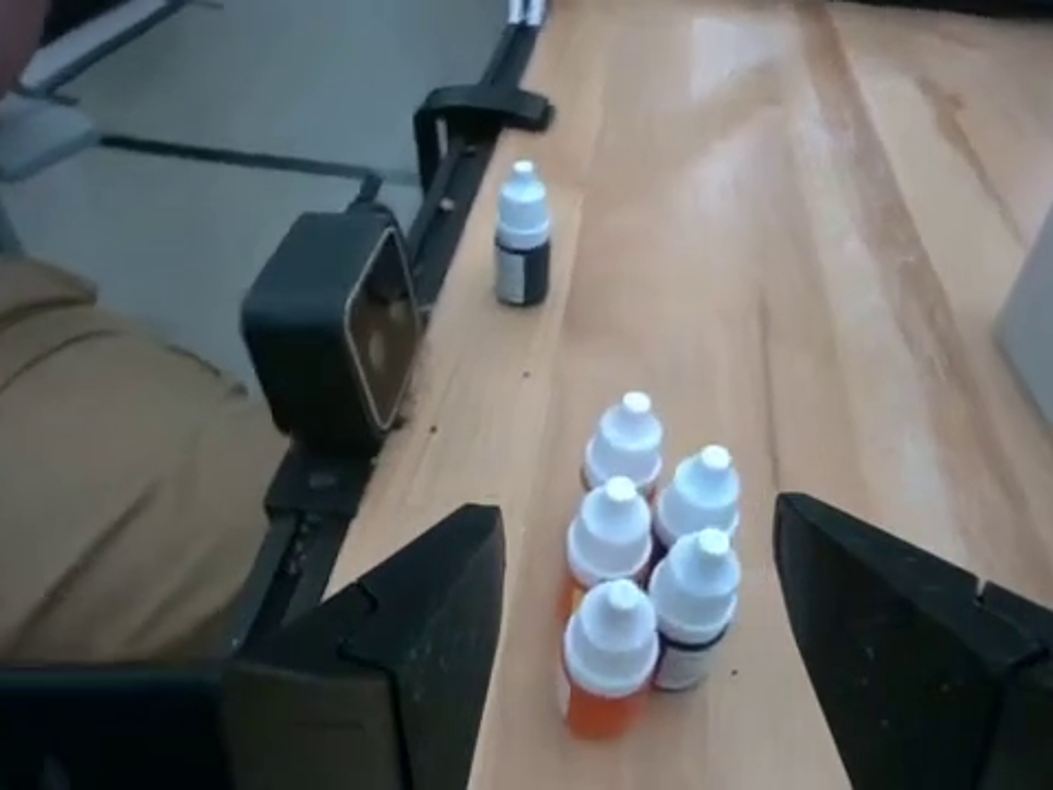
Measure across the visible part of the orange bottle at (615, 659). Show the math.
Physical size ≈ 1.8 cm
Edge pixels: (561, 654), (655, 664)
Size in pixels = √((655 - 561)² + (664 - 654)²) = 95 px
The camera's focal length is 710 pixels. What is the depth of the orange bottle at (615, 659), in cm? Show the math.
Distance = focal length × physical size / size in pixels = 710 × 1.8 / 95 = 13.5 cm
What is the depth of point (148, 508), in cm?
41.9
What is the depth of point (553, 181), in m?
0.30
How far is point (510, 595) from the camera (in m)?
0.17
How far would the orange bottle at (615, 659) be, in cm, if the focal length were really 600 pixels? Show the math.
Distance = focal length × physical size / size in pixels = 600 × 1.8 / 95 = 11.4 cm
